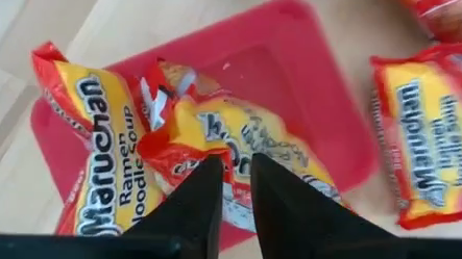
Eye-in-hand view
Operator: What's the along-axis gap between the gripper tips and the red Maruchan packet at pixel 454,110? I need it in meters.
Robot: 0.13 meters forward.
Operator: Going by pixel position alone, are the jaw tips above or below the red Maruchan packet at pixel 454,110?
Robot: Below.
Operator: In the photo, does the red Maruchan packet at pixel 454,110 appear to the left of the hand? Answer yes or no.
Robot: no
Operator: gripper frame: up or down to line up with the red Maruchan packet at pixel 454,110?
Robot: Down.
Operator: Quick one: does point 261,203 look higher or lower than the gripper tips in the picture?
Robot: Lower.
